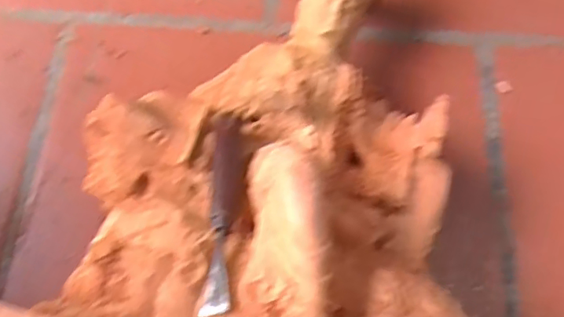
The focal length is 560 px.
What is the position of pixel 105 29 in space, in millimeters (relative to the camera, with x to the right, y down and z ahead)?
(-216, -158, 670)

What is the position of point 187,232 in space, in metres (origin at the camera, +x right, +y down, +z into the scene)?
(-0.071, 0.055, 0.416)

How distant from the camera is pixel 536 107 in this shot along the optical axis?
638mm

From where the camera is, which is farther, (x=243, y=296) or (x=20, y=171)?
(x=20, y=171)

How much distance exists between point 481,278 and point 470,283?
0.043 ft

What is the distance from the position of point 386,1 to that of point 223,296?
0.44 m

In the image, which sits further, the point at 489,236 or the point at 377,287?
the point at 489,236

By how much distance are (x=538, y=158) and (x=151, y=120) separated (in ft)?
1.39

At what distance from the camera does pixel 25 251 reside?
573 millimetres

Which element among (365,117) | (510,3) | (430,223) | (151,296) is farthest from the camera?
(510,3)

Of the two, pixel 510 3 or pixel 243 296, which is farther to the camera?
pixel 510 3

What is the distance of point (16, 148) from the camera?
2.012ft

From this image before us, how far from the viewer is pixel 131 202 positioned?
44.3 centimetres

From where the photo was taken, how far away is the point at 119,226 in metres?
0.43

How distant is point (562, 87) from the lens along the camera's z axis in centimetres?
64.5

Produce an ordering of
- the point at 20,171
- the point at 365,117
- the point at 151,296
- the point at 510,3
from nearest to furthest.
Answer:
the point at 151,296 → the point at 365,117 → the point at 20,171 → the point at 510,3

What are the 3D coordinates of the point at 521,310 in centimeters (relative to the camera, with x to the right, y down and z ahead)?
(23.7, 15.0, 56.3)

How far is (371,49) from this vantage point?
671 millimetres

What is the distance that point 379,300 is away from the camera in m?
0.41

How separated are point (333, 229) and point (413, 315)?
3.30 inches

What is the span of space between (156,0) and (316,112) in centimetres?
30.8

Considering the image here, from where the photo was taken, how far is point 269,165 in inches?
17.05

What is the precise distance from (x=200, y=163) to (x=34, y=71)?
310 millimetres
